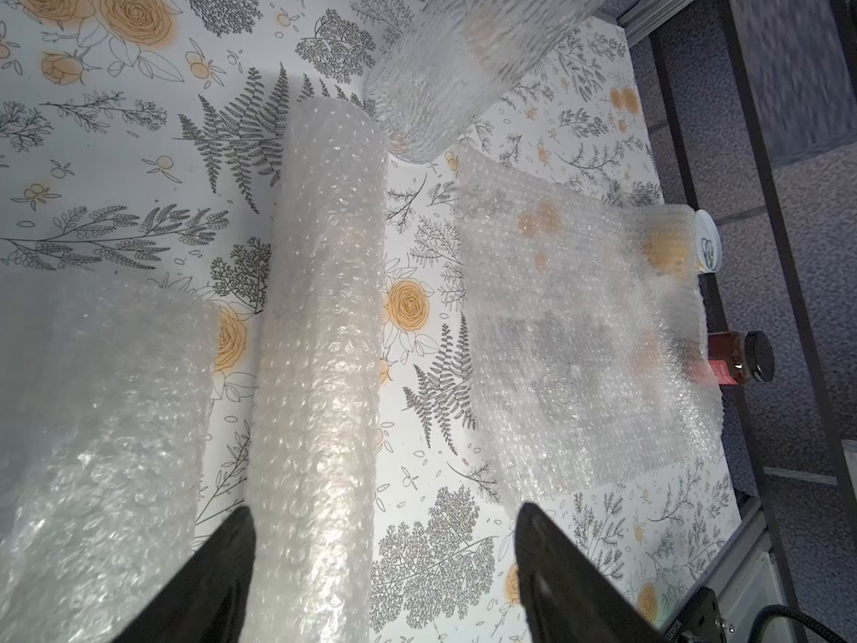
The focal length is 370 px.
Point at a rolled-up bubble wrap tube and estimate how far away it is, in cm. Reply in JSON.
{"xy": [311, 472], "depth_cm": 18.4}
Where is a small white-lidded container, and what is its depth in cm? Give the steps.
Pixel: (707, 238)
Opposite edges: (703, 210), (711, 272)
Size in pixels = sqrt((711 - 703)^2 + (272 - 210)^2) = 63 px
Real size: about 7.4 cm
Distance = focal length * real size / size in pixels = 370 * 7.4 / 63 = 43.5 cm
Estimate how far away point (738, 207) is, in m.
0.544
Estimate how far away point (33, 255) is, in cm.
19.0
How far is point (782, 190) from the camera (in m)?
0.505
